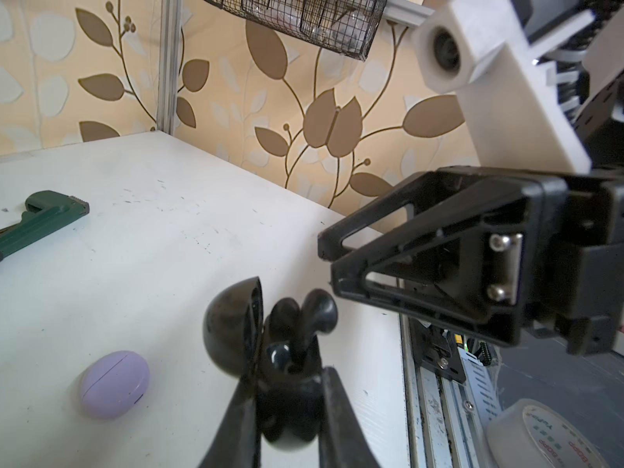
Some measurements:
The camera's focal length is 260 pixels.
In this image, the depth of pixel x=190, y=419 is roughly 222 mm.
In this image, the depth of pixel x=473, y=244 is roughly 117 mm.
In this image, the depth of pixel x=133, y=319 is roughly 269 mm.
In this image, the depth of pixel x=118, y=322 is roughly 260 mm.
In this image, the depth of pixel x=504, y=396 is roughly 382 mm.
In this image, the depth of pixel x=142, y=291 is roughly 298 mm.
